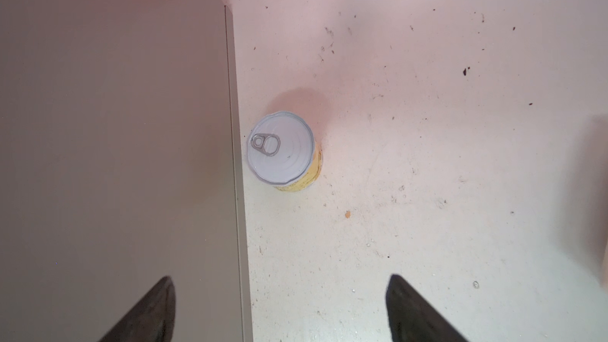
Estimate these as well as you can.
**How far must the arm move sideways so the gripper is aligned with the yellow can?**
Roughly 1 centimetre right for the yellow can.

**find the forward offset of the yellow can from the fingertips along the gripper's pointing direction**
17 centimetres from the fingertips.

